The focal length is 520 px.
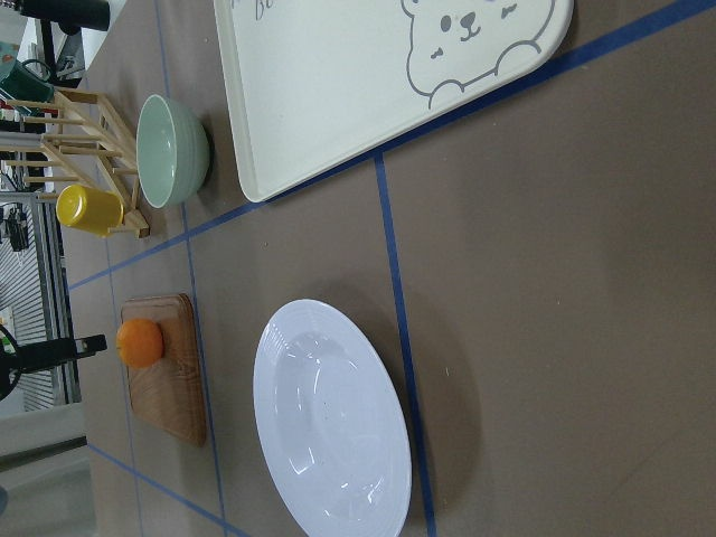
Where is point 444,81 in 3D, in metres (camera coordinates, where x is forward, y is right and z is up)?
(0.350, 0.059, 0.126)

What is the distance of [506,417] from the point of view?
0.338 metres

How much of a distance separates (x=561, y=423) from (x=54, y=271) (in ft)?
6.242

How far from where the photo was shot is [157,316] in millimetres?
794

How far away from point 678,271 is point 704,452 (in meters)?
0.090

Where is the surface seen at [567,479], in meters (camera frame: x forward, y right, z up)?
(0.309, 0.125, -0.127)

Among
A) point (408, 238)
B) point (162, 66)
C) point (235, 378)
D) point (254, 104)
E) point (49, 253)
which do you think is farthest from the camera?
point (49, 253)

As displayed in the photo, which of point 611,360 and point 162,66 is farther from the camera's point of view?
point 162,66

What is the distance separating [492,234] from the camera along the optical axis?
33.5 cm

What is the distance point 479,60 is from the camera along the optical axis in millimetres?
328

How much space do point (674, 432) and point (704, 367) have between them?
0.038 metres

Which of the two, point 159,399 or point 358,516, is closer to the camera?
point 358,516

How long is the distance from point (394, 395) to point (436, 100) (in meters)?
0.208

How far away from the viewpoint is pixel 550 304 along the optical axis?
307 millimetres

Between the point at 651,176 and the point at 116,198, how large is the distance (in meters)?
0.790

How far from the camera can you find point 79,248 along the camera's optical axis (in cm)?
119.7

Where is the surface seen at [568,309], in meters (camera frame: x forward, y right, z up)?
(0.299, 0.122, -0.025)

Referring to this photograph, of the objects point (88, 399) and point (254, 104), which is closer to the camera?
point (254, 104)

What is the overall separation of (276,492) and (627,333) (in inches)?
17.59

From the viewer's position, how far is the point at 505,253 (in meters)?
0.329

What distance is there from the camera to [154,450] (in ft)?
2.948

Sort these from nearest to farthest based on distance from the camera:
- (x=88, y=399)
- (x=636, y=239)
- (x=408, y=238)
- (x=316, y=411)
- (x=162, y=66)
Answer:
1. (x=636, y=239)
2. (x=408, y=238)
3. (x=316, y=411)
4. (x=162, y=66)
5. (x=88, y=399)

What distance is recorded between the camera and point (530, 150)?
1.014 feet
